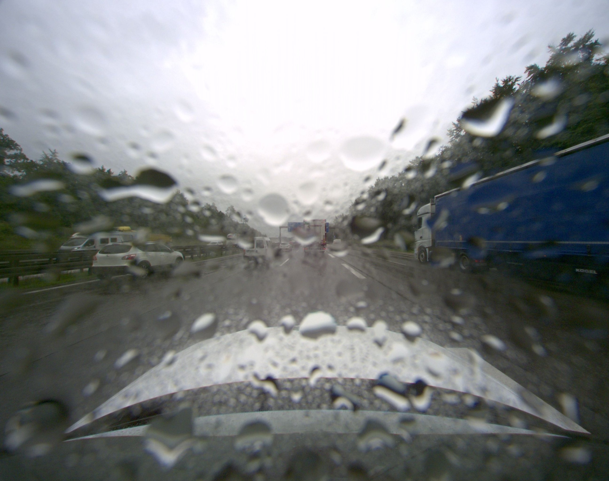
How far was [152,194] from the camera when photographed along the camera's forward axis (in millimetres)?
74538

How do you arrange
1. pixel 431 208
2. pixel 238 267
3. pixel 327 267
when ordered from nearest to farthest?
pixel 431 208
pixel 238 267
pixel 327 267

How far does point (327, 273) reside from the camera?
25.6 m

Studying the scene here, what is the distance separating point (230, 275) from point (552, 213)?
38.1ft

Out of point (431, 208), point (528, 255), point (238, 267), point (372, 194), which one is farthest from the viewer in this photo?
point (372, 194)

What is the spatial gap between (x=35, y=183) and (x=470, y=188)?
66002 mm

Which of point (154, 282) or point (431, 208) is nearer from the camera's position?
point (154, 282)

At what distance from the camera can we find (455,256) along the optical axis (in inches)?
432

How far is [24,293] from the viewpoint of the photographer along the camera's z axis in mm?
7139

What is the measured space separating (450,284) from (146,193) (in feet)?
290

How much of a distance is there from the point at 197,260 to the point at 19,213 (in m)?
41.8

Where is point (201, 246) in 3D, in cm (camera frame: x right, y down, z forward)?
(-1012, 73, 2147)

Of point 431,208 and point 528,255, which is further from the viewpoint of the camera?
point 431,208

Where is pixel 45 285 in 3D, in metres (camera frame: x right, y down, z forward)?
(-9.88, 1.71, 8.57)

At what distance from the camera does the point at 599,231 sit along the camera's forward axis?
5.45m

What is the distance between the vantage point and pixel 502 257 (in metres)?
8.94

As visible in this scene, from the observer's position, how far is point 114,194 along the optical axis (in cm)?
5897

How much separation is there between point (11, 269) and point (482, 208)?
1731 centimetres

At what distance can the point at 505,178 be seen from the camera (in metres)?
8.12

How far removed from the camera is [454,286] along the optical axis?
24.1 ft

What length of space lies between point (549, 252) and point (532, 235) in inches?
29.2

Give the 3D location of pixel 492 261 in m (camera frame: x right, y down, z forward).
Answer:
(7.34, 0.88, 9.09)
